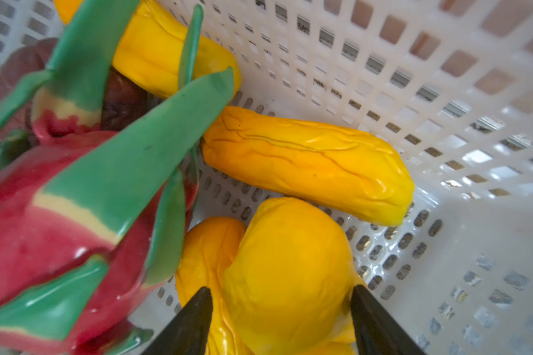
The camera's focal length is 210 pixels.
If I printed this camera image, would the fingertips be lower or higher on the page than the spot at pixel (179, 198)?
Lower.

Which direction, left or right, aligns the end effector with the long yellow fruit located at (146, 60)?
Left.

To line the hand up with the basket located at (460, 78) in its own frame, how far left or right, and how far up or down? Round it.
Right: 6 cm and up: 9 cm.

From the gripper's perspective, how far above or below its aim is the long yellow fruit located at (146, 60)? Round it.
Up: 9 cm.

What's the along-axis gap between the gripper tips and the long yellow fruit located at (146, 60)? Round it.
About 7 cm.

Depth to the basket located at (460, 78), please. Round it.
About 7 cm.

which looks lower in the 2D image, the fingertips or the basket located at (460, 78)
The fingertips.

